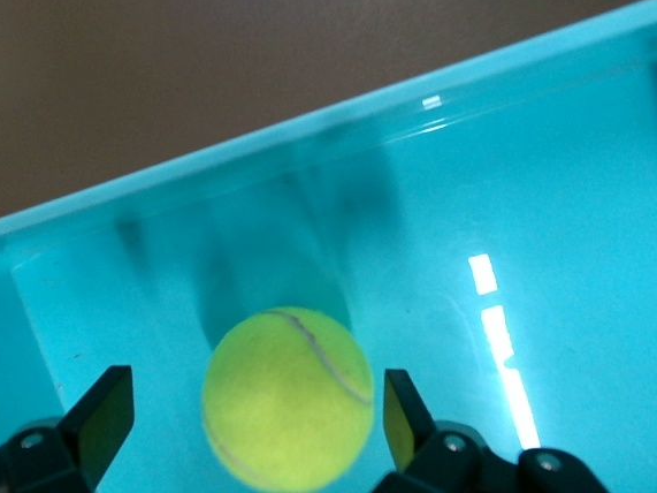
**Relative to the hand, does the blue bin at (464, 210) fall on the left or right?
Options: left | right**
right

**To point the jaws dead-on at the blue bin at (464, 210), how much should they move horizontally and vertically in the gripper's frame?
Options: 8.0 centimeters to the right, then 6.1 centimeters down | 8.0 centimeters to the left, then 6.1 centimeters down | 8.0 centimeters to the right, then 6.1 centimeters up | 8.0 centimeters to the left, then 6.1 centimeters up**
8.0 centimeters to the right, then 6.1 centimeters up

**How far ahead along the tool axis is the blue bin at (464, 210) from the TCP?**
1.9 centimeters

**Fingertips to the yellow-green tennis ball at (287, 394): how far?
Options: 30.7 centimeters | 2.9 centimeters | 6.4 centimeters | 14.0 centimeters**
2.9 centimeters

